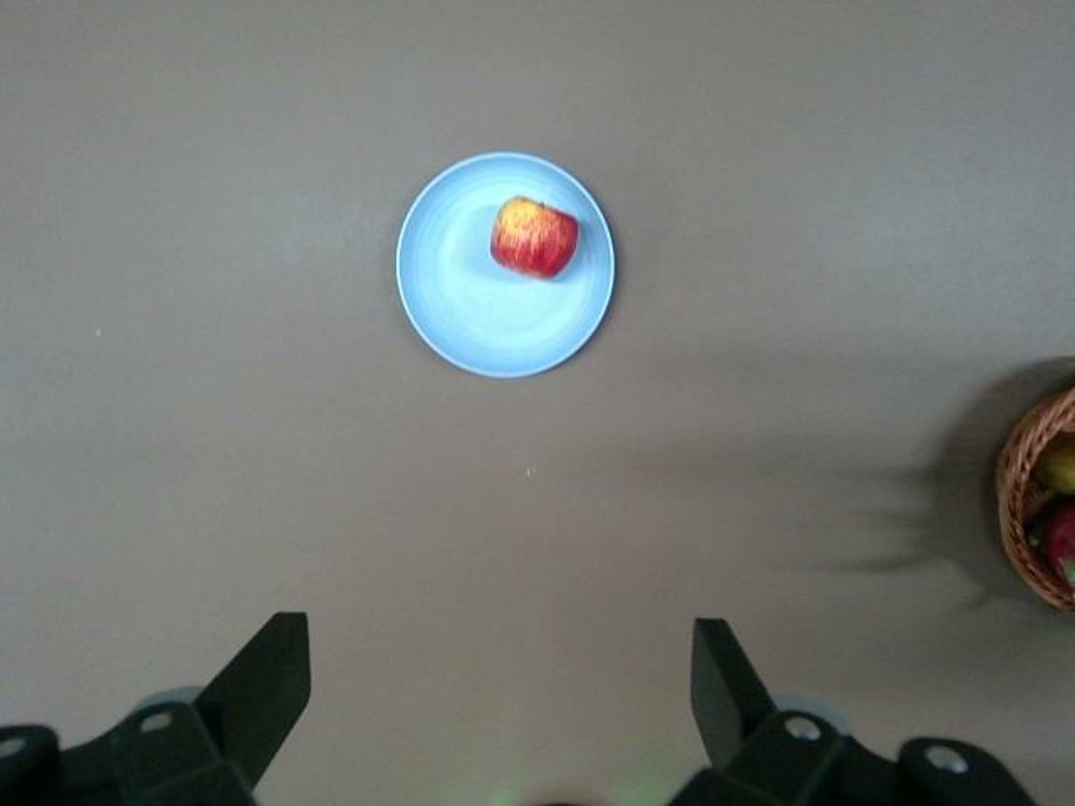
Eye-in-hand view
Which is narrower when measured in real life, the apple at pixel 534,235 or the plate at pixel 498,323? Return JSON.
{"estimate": "apple"}
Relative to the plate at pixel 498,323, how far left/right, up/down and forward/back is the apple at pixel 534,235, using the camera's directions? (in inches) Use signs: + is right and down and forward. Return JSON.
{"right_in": 1.4, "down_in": -2.4, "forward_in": -3.1}
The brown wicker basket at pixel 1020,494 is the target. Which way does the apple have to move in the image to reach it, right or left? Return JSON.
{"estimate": "right"}
